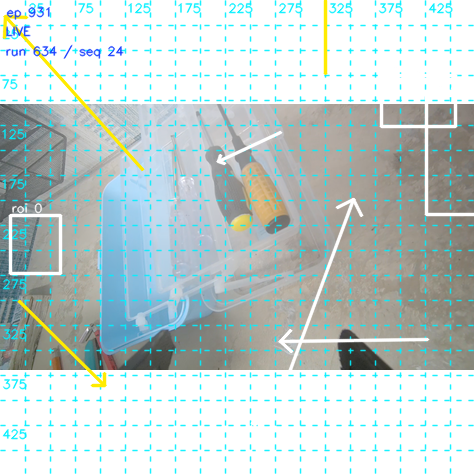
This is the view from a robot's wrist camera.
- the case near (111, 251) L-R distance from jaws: left 23.4cm
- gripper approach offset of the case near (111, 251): 20.6cm
